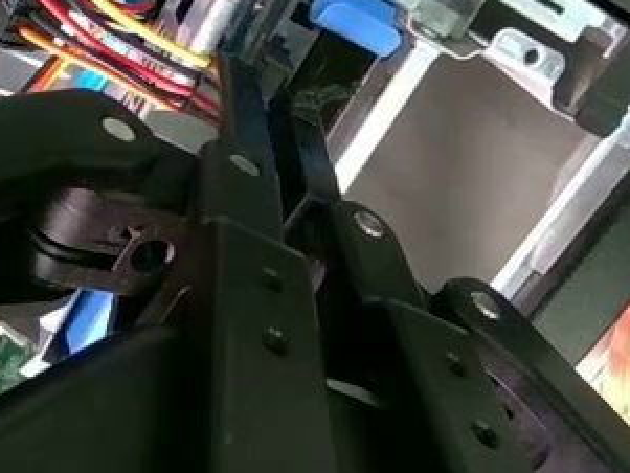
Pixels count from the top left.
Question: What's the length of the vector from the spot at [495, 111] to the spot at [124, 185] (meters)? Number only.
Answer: 0.148

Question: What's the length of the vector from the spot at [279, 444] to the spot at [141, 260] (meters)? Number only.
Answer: 0.048

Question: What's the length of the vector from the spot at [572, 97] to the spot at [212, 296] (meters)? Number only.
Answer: 0.107

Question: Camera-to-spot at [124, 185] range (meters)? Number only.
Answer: 0.111

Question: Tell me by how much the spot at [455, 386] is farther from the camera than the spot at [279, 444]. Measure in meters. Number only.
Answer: 0.020

